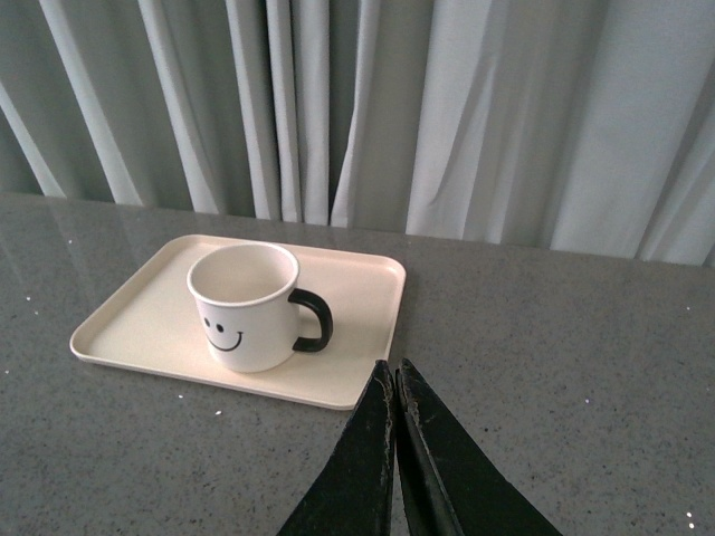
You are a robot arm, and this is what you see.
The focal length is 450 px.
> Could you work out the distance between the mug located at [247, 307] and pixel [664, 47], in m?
0.445 m
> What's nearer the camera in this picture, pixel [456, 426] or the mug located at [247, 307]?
Pixel [456, 426]
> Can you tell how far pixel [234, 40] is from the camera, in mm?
503 mm
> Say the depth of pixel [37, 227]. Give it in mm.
639 mm
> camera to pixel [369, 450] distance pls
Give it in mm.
70 mm
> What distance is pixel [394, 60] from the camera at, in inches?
19.3 in
